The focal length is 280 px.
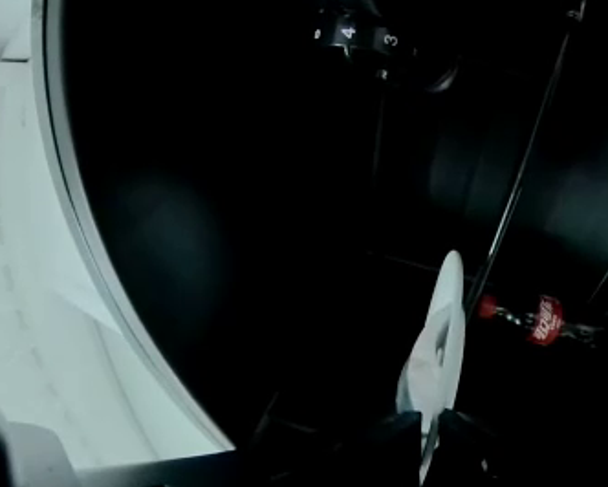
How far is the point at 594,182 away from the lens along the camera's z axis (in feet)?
0.602

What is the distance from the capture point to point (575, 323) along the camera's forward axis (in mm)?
193

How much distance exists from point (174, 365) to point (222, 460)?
98mm

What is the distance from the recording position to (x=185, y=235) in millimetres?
142

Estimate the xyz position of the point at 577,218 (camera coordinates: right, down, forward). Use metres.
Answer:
(0.289, -0.040, 0.203)

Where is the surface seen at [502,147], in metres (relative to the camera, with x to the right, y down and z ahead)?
(0.197, -0.112, 0.235)

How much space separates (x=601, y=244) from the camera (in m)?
0.189

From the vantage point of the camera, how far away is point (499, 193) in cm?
25.2

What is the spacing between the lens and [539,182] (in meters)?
0.223

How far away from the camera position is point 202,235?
0.151m

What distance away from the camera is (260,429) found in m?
0.197

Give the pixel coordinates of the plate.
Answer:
(447, 328)
